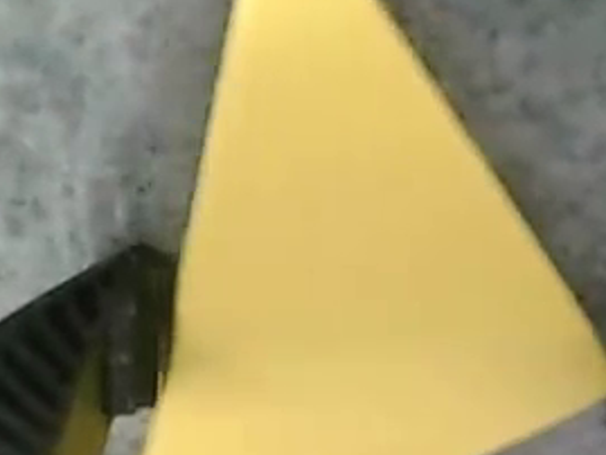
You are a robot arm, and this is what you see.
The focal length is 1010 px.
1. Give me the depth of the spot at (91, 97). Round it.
Approximately 4 in
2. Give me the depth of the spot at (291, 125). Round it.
Approximately 4 in
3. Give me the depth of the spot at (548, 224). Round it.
Approximately 4 in
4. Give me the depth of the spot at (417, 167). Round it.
Approximately 4 in
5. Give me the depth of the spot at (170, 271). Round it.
Approximately 4 in
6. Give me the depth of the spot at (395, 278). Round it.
Approximately 4 in
